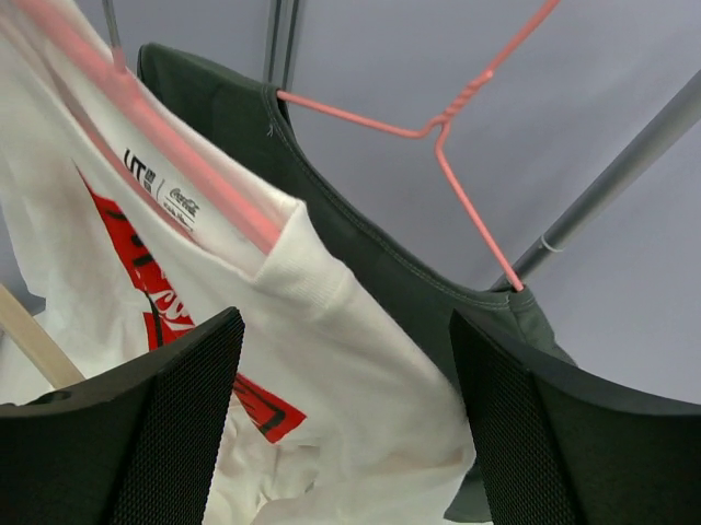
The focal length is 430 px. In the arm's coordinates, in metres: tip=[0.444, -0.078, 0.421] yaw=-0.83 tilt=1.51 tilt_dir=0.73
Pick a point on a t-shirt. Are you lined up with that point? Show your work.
T-shirt: at (234, 109)
Going straight down, the gripper lands at: (255, 491)
Error right in the image ≈ -0.064 m
Error up in the image ≈ 0.163 m
Image right, in the arm's axes = (cos(yaw), sin(yaw)) = (cos(-0.83), sin(-0.83)) = (0.675, -0.738)
Image up, in the arm's axes = (-sin(yaw), cos(yaw)) = (0.738, 0.675)
Move = error right × image right + error up × image up = -0.064 × (0.675, -0.738) + 0.163 × (0.738, 0.675) = (0.077, 0.157) m
New position = tip + move = (0.444, -0.078) + (0.077, 0.157) = (0.521, 0.079) m
Length of the move = √(0.077² + 0.157²) = 0.175 m
Lined up (within 0.02 m)? 0.175 ≥ 0.02, so no
